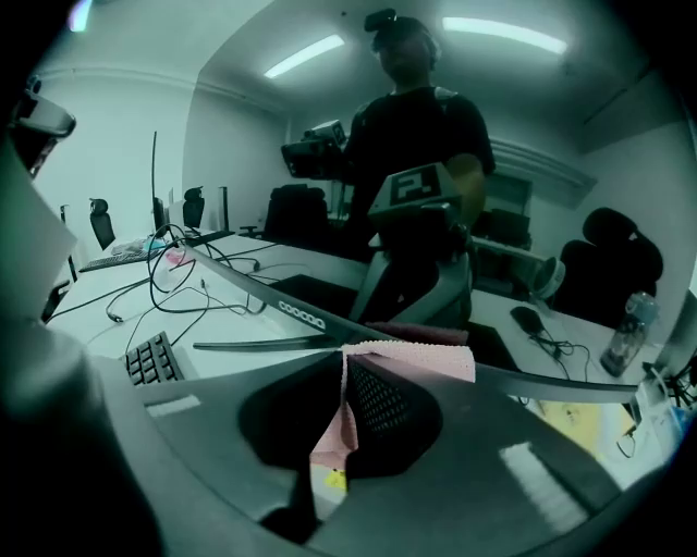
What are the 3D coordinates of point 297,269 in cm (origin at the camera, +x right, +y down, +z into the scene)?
(-15.5, -0.7, 48.9)

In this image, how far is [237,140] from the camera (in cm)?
214.9

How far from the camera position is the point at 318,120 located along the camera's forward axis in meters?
2.64

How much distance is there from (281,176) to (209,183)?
162.6 cm

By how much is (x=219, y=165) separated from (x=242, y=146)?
0.60 metres

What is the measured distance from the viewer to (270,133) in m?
2.62

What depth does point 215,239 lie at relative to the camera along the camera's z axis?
0.76 meters

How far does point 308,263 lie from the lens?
1.747 ft

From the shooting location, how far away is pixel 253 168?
2.65 meters

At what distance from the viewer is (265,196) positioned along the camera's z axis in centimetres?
314.6

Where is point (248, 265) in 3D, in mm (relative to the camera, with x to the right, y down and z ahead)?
(-324, -18, 486)

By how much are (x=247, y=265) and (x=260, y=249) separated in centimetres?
18.0

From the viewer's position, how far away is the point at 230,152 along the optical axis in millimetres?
2131

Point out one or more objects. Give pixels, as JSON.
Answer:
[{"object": "pink cloth", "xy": [412, 360]}]
